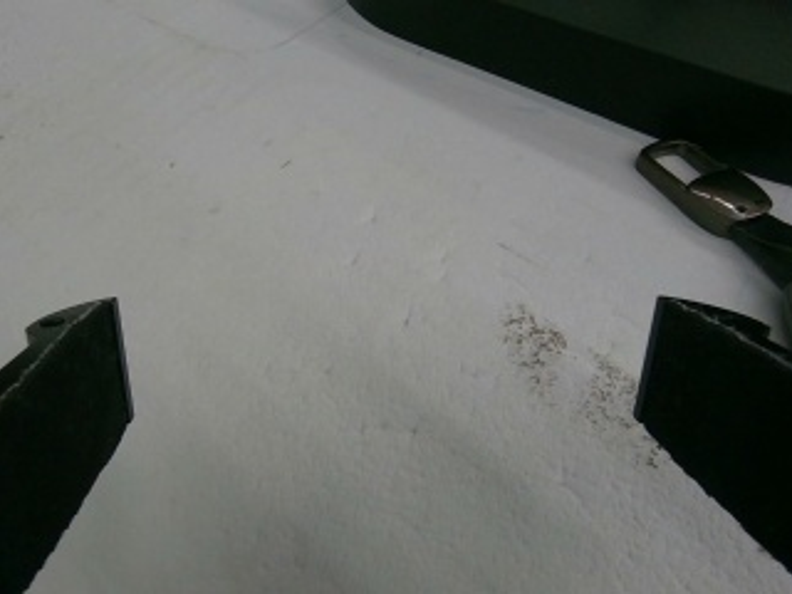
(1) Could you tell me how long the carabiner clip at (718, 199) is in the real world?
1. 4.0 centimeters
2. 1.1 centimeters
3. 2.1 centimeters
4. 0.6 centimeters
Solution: 1. 4.0 centimeters
